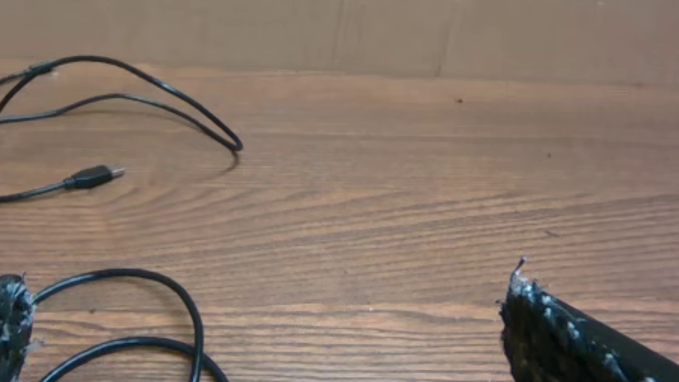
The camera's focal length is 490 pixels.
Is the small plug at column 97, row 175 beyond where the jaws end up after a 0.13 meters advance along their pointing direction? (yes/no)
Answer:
Yes
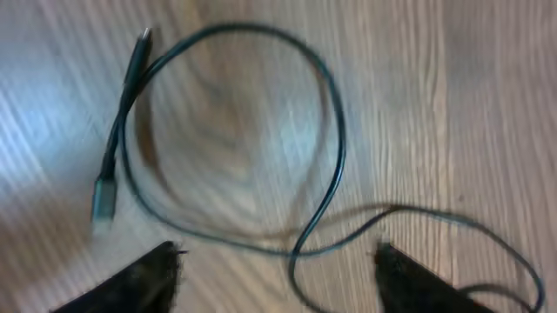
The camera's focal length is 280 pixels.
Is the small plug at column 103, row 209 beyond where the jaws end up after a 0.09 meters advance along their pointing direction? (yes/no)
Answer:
No
